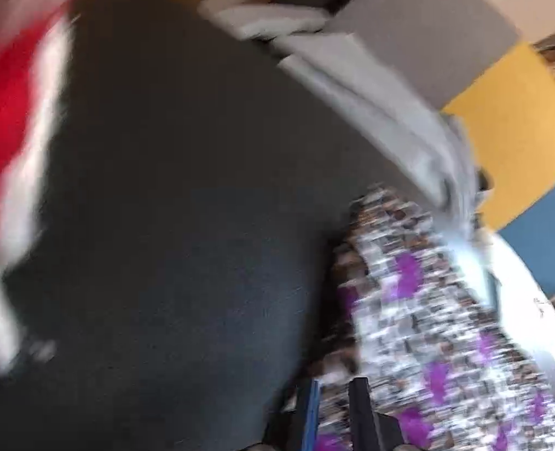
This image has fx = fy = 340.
How far from the camera would you say the spot at (263,103) is in inches?
11.6 in
So how far away from us is the spot at (117,433) in this picture in inches?
4.0 in
From where the camera sits, does the spot at (389,135) lie nearer than the spot at (166,32)? (yes/no)
no
Quick check: how far is the spot at (492,56) from the spot at (389,135) in inches?
16.9 in
The spot at (141,90) or the spot at (492,56), which one's closer?
the spot at (141,90)
please estimate depth for the spot at (214,109)
Measure in inches.
9.9 in
